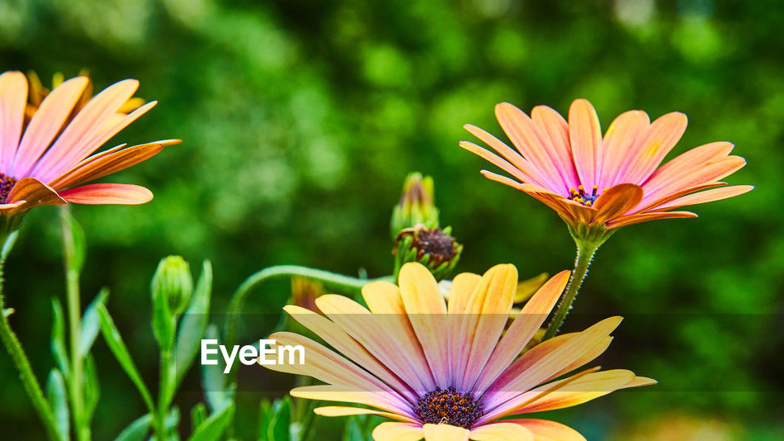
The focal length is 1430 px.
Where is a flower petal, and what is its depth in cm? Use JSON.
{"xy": [427, 317], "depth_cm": 23.3}
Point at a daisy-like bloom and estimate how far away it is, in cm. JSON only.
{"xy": [453, 364], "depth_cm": 23.7}
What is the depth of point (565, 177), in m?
0.247
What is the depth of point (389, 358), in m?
0.234
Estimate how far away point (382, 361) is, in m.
0.234
